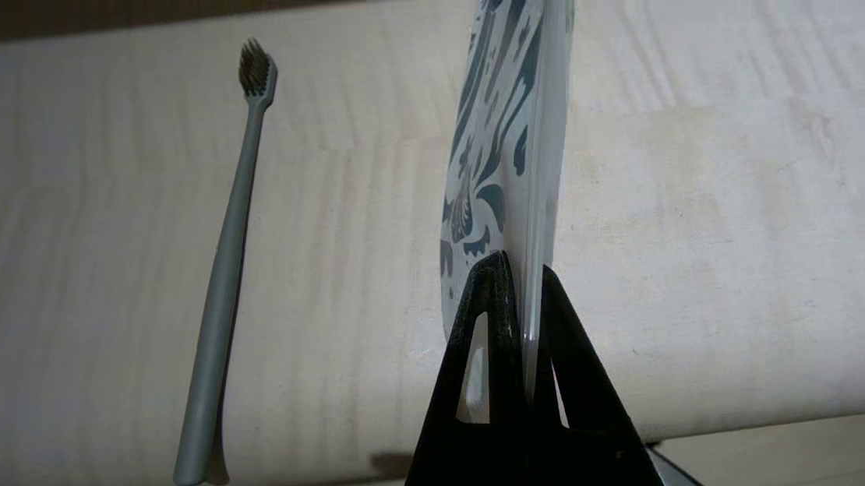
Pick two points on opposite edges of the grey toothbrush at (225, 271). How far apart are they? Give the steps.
Real size ≈ 17.7 cm
Edges: (192, 485), (261, 48)
Apparent size = √((261 − 192)² + (485 − 48)²) = 442 px
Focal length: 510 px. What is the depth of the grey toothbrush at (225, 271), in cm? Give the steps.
Depth = focal length × real size / apparent size = 510 × 17.7 / 442 = 20.4 cm
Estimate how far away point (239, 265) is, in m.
0.199
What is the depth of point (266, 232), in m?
0.204
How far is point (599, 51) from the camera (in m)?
0.224
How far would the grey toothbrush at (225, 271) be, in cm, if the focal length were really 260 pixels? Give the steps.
Depth = focal length × real size / apparent size = 260 × 17.7 / 442 = 10.4 cm
